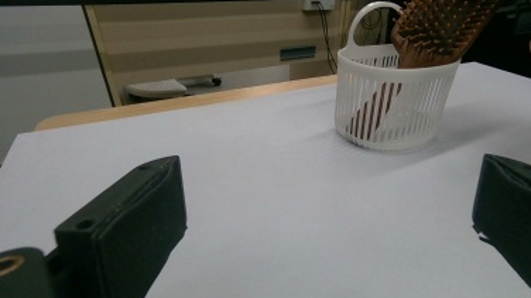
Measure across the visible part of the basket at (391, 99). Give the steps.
Real span ≈ 11.9 cm
Edges: (338, 61), (445, 97)
Span in pixels = √((445 - 338)² + (97 - 61)²) = 113 px
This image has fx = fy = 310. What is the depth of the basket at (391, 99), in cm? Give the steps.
Depth = focal length · real span / span in pixels = 310 · 11.9 / 113 = 32.6 cm
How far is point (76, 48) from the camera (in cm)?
114.0
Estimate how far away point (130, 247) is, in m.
0.066
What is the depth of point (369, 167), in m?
0.309
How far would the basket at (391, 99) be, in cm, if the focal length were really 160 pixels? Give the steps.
Depth = focal length · real span / span in pixels = 160 · 11.9 / 113 = 16.8 cm
